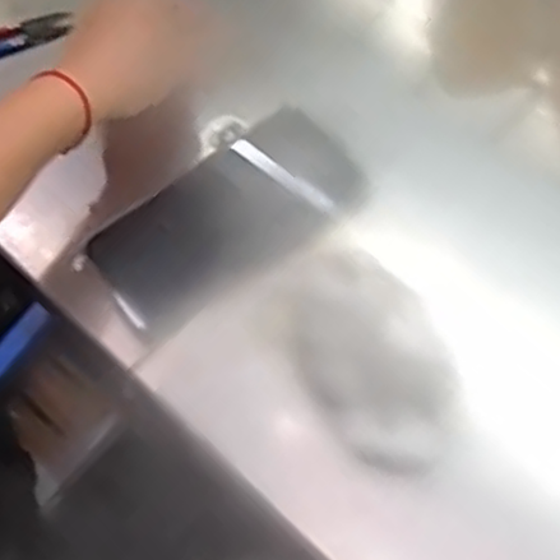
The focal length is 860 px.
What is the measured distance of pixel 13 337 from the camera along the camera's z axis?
1.854 ft

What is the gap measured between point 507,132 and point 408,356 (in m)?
0.188

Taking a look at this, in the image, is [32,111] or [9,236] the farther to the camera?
[9,236]

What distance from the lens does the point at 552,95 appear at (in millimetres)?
590

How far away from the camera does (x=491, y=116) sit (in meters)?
0.579

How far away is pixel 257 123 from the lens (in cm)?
55.5

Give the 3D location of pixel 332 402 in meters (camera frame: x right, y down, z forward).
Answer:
(0.028, 0.066, 0.476)

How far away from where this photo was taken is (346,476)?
46.2 centimetres

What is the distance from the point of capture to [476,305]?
491 millimetres

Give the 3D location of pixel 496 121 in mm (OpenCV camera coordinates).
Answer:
(143, -105, 576)

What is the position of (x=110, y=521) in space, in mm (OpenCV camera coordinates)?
(-124, 175, 634)

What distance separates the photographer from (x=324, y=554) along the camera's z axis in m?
0.451

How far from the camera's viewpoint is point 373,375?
47.5 centimetres

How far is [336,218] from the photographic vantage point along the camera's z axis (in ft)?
1.653

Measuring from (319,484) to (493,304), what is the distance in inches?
5.46

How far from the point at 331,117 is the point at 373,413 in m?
0.198

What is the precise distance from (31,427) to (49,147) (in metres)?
0.277

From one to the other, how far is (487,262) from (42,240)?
10.91 inches

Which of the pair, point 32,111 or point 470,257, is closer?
point 32,111

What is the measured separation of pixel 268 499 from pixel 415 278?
0.145 meters
